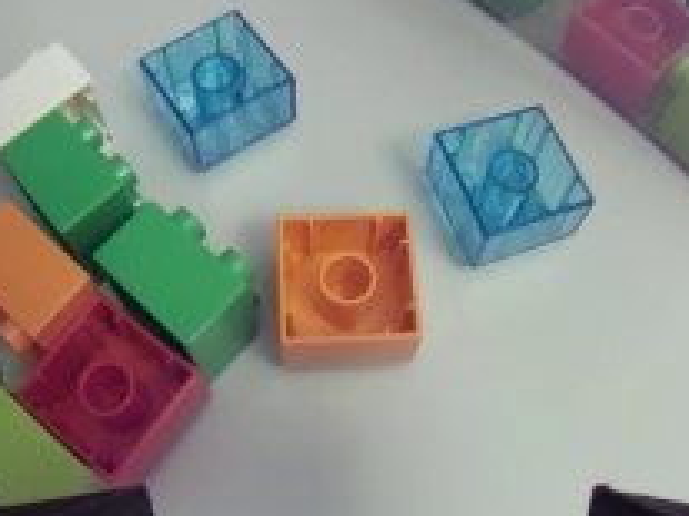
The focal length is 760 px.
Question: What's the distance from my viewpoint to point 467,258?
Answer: ~194 mm

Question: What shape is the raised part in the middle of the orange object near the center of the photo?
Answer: It is a round, hollow tube.

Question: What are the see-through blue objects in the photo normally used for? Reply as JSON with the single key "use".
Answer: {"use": "building things as a toy"}

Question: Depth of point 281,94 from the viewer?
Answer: ~195 mm

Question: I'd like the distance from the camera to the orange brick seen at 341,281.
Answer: ~180 mm

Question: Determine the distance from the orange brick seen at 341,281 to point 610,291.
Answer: ~75 mm

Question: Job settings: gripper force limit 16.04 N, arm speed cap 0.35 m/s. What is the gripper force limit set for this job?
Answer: 16.04 N

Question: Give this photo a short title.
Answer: Colorful toy bricks on a white surface

